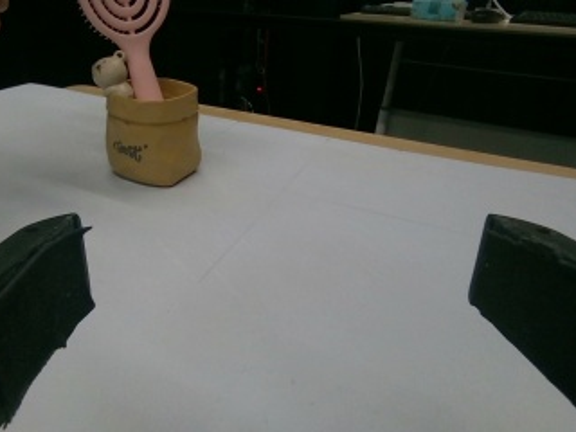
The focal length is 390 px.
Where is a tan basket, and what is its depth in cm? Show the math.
Pixel: (152, 128)
Edge pixels: (107, 133), (197, 133)
Size in the image = 197 - 107 = 90 px
Actual size ≈ 7.6 cm
Depth = focal length × actual size / size in the image = 390 × 7.6 / 90 = 32.9 cm
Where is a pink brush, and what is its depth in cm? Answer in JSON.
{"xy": [126, 20], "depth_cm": 30.8}
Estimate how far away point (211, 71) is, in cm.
179.2
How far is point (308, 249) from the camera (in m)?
0.268
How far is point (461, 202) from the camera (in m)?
0.326
